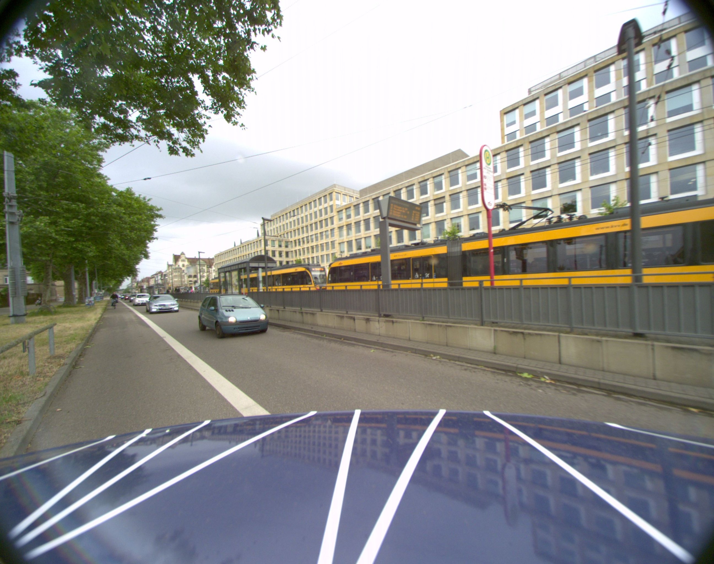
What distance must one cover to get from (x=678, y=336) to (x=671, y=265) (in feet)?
27.3

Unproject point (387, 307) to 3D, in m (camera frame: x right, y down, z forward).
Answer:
(0.81, 0.62, 6.97)

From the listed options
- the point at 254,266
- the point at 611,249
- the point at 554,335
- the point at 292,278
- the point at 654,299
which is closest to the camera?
the point at 654,299

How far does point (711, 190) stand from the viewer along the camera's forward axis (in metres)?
22.4

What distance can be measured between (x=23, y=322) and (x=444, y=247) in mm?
23769

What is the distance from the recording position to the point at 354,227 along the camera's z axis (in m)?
55.2

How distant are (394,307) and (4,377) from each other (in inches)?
330

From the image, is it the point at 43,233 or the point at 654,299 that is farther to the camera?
the point at 43,233

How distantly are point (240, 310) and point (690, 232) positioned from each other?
15.2 meters

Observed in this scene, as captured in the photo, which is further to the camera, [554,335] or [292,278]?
[292,278]

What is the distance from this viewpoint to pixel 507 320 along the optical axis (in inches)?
187

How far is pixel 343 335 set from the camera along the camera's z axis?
8036mm

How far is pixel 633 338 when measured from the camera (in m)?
3.62

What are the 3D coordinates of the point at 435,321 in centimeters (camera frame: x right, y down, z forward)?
(180, 85, 586)

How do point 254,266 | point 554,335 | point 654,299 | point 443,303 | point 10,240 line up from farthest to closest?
point 10,240 → point 254,266 → point 443,303 → point 554,335 → point 654,299

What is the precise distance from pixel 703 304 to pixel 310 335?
27.2 ft

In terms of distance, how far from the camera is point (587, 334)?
399 centimetres

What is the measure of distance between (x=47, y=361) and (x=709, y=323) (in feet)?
39.3

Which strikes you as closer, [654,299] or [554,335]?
[654,299]

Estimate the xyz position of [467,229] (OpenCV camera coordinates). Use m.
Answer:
(16.45, -8.38, 37.80)

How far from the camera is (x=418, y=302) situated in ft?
20.4

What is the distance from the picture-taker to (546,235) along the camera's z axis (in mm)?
10630

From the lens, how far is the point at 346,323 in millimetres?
8014
